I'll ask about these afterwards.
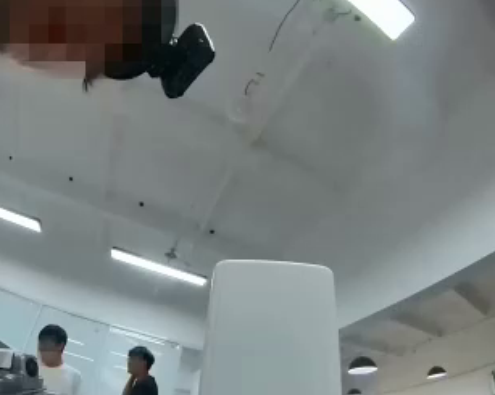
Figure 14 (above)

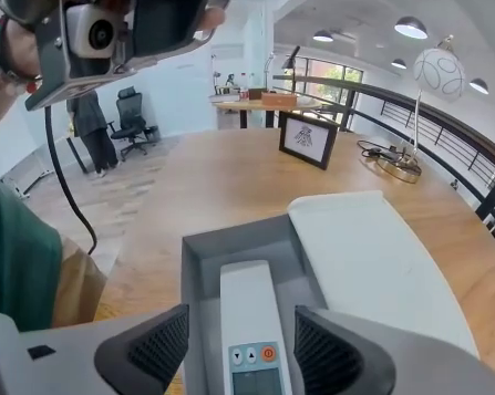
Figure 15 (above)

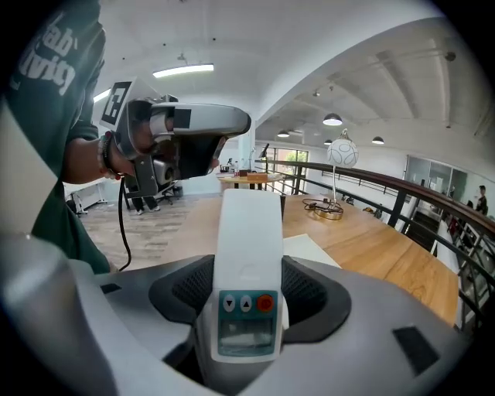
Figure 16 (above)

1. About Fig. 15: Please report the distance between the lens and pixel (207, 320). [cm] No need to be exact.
approx. 15 centimetres
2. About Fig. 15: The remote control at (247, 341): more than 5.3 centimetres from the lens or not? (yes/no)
yes
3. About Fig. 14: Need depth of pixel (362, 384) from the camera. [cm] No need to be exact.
approx. 558 centimetres
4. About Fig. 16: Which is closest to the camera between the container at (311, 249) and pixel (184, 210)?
the container at (311, 249)
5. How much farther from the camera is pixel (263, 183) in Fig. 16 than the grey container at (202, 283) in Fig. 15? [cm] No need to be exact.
123 centimetres
